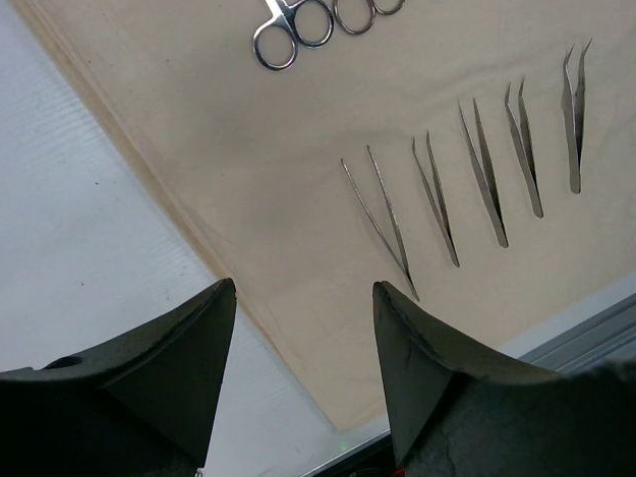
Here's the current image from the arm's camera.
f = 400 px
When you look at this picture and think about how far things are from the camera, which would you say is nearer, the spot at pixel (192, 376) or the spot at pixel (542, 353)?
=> The spot at pixel (192, 376).
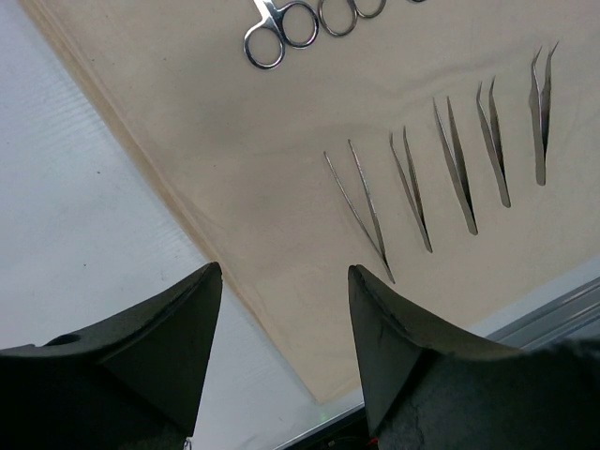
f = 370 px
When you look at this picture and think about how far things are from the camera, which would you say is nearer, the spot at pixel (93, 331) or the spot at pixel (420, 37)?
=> The spot at pixel (93, 331).
